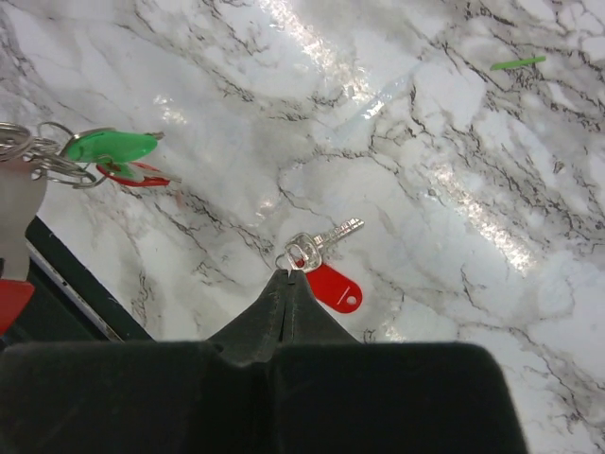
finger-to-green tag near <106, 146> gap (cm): 10.0
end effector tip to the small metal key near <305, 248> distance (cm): 9.1
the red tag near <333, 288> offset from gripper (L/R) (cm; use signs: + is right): 2.5
